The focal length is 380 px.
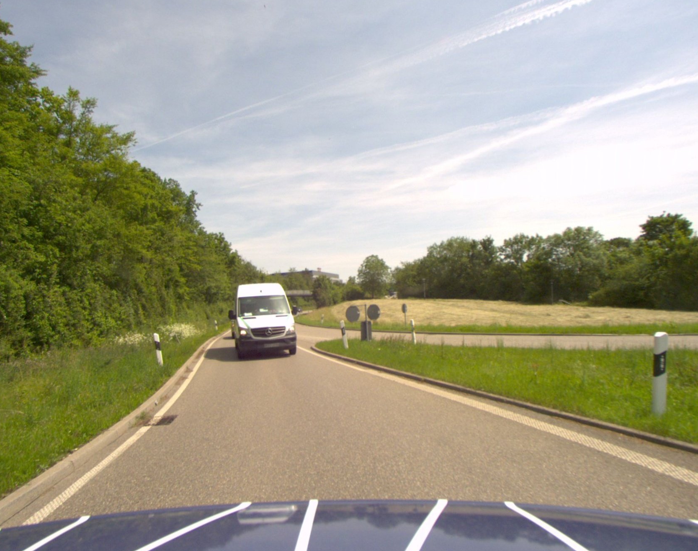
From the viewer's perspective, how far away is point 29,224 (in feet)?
45.7

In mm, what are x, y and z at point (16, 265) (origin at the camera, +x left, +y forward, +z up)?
(11534, 12248, 357)

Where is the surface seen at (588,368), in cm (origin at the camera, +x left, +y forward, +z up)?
(-548, 925, -221)

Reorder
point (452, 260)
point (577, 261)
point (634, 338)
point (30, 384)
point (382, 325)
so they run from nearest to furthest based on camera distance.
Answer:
point (30, 384) < point (634, 338) < point (382, 325) < point (577, 261) < point (452, 260)

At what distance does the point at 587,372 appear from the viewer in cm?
825

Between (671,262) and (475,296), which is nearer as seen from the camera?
(671,262)

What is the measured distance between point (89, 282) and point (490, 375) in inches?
702

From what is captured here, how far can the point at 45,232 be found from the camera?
1438cm

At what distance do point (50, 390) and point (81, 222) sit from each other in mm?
11243

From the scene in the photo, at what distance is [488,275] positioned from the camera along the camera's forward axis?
66.7 m

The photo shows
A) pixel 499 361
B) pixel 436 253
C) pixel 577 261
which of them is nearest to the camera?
pixel 499 361

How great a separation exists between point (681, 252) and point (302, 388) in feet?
143

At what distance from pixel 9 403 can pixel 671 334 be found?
877 inches

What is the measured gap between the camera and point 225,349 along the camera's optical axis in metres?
16.6

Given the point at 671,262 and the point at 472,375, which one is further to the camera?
the point at 671,262

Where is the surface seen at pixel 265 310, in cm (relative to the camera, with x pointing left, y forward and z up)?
(319, 1400, -135)

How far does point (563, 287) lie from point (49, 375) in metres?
56.0

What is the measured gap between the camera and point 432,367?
8.73 meters

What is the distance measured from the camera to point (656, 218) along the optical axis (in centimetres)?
6230

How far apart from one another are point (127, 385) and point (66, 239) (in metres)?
11.0

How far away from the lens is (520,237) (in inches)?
2405

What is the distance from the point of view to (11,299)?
36.2 feet
